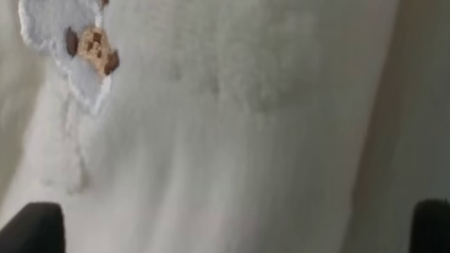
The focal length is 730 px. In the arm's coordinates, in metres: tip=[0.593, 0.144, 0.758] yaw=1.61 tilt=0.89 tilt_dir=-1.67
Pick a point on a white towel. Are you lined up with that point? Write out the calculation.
White towel: pixel (201, 187)
Where the gripper would land if lowered vertically: (414, 148)
Offset right in the image: about -0.028 m
Offset up in the image: about -0.009 m
Image right, in the arm's axes = (cos(yaw), sin(yaw)) = (cos(1.61), sin(1.61)) = (-0.039, 0.999)
Image up, in the arm's axes = (-sin(yaw), cos(yaw)) = (-0.999, -0.039)
Move = offset right * image right + offset up * image up = -0.028 * (-0.039, 0.999) + (-0.009) * (-0.999, -0.039) = (0.010, -0.028) m
New position = tip + move = (0.593, 0.144) + (0.010, -0.028) = (0.603, 0.116) m
Distance to move = sqrt(0.010^2 + (-0.028)^2) = 0.030 m
Lined up (within 0.02 m)? 0.030 >= 0.02, so no
